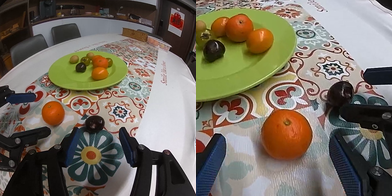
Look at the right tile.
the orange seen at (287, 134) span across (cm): 3.9
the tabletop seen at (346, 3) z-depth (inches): 16.0
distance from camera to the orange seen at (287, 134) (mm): 118
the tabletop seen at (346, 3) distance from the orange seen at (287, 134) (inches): 17.1
